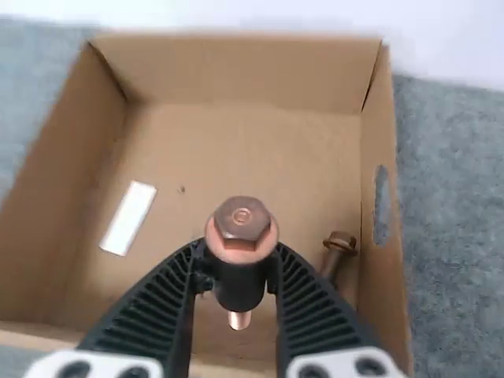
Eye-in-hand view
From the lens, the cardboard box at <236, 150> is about 25.8 centimeters away.
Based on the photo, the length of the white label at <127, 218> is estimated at 5.0 centimeters.
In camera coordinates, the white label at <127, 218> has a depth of 24.0 centimeters.
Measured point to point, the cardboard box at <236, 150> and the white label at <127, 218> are 8.8 centimeters apart.
